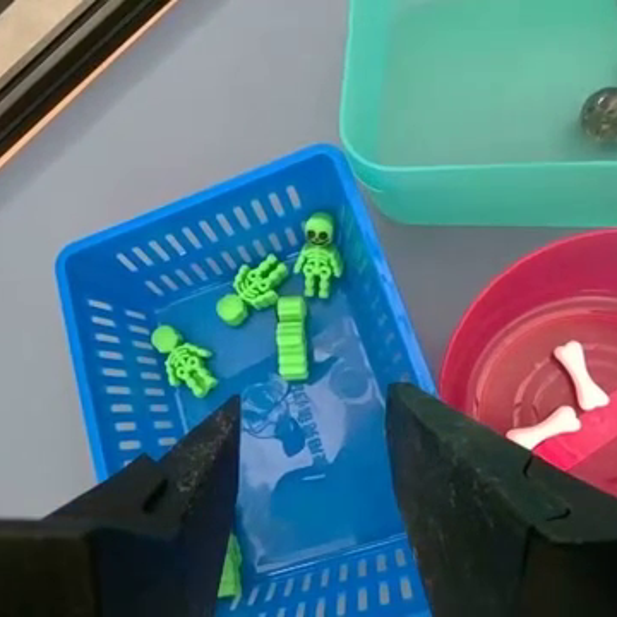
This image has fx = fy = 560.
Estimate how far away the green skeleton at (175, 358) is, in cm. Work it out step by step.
True span ~ 3.2 cm
Edges: (153, 344), (215, 384)
Apparent span = sqrt((215 - 153)**2 + (384 - 344)**2) = 74 px
Depth = focal length * true span / apparent span = 560 * 3.2 / 74 = 24.2 cm
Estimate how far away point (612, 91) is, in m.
0.21
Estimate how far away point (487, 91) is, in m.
0.24
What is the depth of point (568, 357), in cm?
20.2
